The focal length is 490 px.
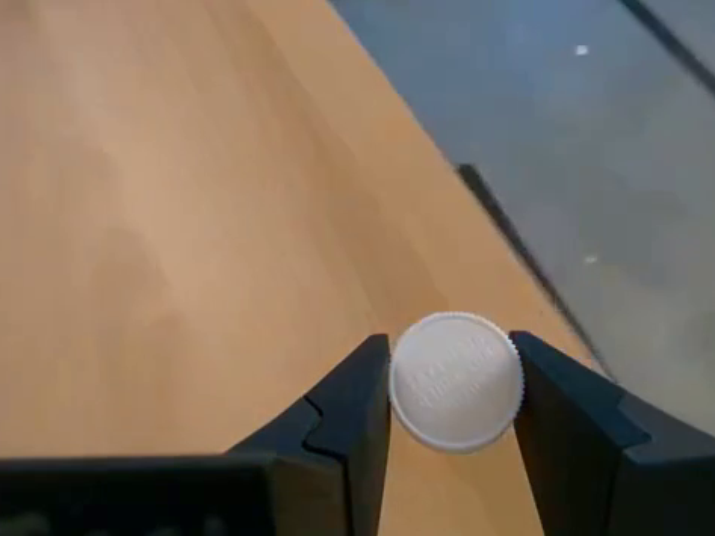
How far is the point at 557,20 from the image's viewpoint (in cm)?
155.0

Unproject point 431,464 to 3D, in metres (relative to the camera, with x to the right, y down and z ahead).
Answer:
(0.024, 0.064, 0.157)

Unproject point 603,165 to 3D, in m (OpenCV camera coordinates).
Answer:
(0.711, -0.297, 1.346)

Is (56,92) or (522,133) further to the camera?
(522,133)

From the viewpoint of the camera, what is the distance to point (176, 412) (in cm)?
16.7

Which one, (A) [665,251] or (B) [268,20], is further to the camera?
(A) [665,251]

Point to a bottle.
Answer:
(457, 381)

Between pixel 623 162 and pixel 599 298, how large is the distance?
43.4 cm

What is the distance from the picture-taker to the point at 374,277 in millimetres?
180

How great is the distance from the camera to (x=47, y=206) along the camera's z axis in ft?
0.64

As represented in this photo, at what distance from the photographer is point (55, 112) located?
0.21m

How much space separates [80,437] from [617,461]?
0.17m

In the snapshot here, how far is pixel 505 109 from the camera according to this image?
1.43 m

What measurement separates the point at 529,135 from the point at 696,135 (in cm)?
50.9

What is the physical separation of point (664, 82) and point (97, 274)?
5.723 feet

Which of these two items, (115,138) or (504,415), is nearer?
(504,415)

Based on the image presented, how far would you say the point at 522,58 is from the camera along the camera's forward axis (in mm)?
1499

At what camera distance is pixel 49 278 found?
18.5 cm
